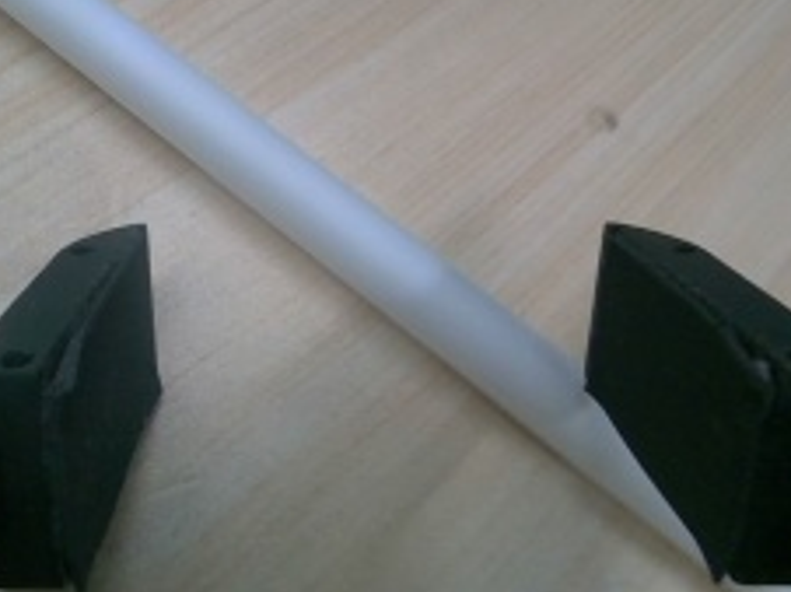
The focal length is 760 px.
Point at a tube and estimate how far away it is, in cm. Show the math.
Pixel: (225, 134)
Edge pixels: (226, 187), (272, 130)
Size in the image = sqrt((272 - 226)^2 + (187 - 130)^2) = 73 px
Real size: about 1.2 cm
Distance = focal length * real size / size in the image = 760 * 1.2 / 73 = 12.5 cm
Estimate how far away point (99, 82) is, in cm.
12.6
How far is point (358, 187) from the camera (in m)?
0.130
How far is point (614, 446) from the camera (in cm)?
10.9
